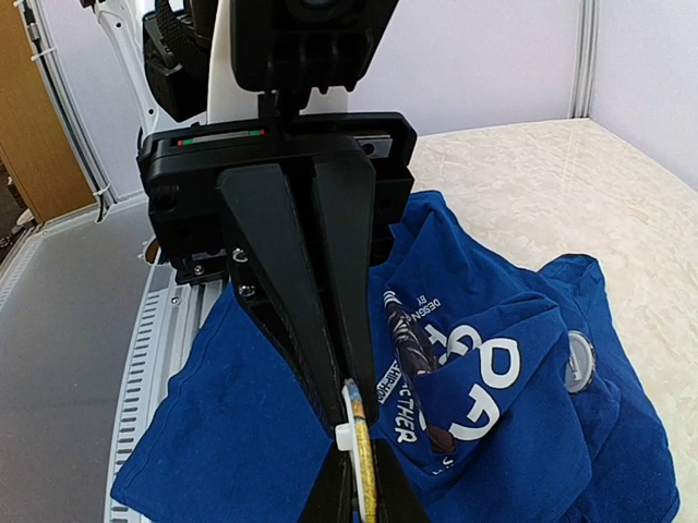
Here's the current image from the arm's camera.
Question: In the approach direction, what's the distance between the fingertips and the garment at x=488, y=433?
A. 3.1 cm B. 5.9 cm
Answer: B. 5.9 cm

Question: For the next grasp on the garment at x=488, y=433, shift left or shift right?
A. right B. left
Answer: A. right

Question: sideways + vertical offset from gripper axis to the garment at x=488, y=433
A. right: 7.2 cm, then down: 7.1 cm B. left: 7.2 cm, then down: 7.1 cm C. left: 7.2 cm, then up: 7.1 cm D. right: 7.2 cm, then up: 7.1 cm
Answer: A. right: 7.2 cm, then down: 7.1 cm

